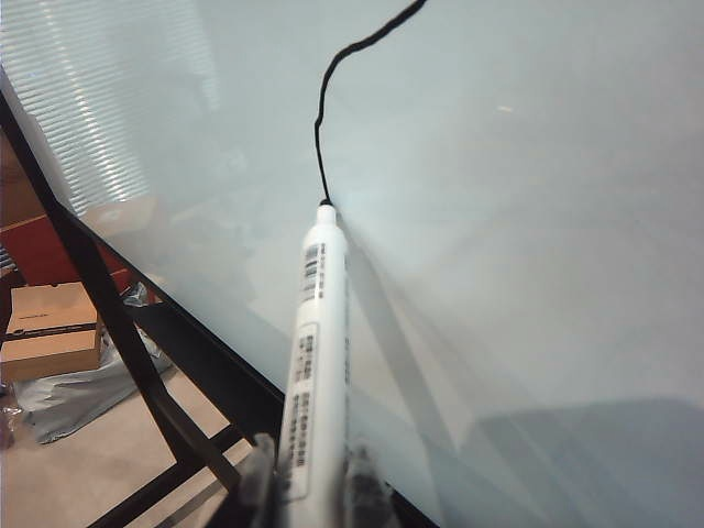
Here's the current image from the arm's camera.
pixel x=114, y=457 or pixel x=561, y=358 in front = pixel x=561, y=358
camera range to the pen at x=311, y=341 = 118 mm
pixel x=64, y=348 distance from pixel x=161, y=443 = 351 mm
